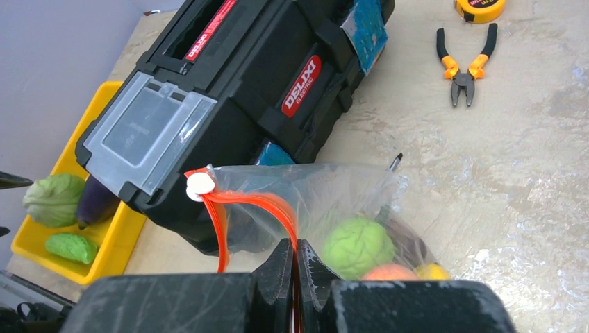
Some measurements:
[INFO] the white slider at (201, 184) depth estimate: 16.3 centimetres
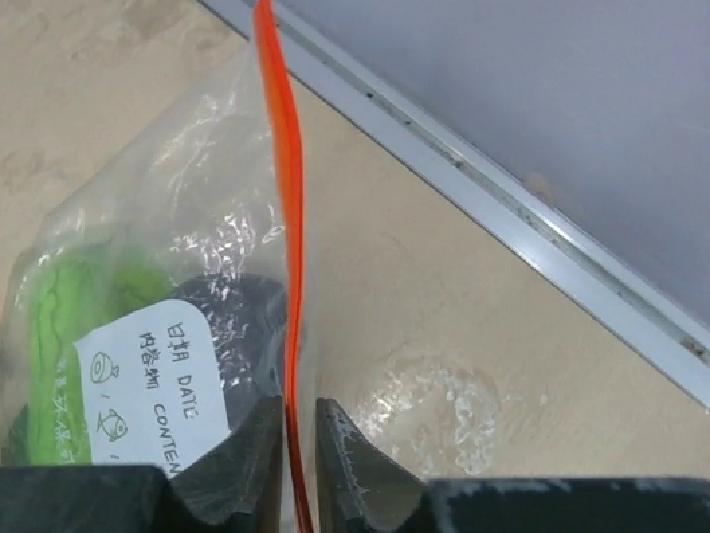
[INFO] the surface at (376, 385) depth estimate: 33.8 centimetres
